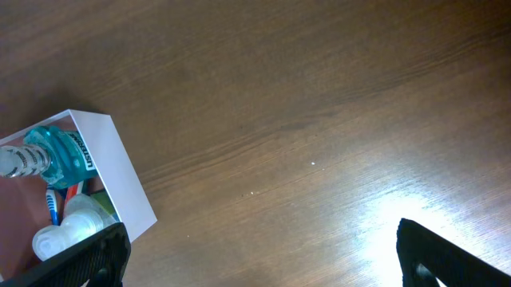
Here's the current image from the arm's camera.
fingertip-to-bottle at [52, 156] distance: 11.6 inches
